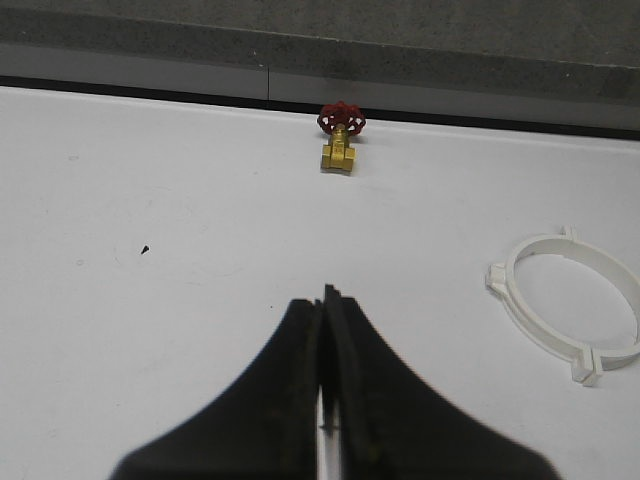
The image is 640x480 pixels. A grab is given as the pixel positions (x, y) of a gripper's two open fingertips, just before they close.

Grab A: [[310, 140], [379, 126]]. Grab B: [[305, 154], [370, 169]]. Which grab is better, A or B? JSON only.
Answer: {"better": "B", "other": "blocked"}

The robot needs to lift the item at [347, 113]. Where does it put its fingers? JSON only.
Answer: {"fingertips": [[304, 144], [367, 149]]}

